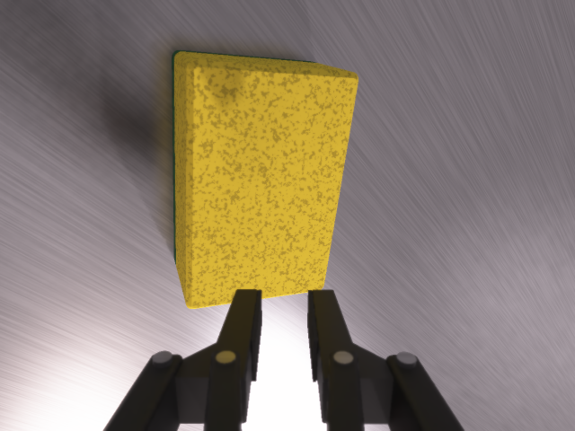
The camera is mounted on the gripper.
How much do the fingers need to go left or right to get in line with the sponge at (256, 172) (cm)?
1.0cm to the left
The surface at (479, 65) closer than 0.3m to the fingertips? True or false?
true
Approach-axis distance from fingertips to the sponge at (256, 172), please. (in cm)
2.4cm
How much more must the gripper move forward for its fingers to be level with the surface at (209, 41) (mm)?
52mm
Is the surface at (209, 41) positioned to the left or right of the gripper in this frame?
left
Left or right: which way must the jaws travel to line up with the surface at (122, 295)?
left
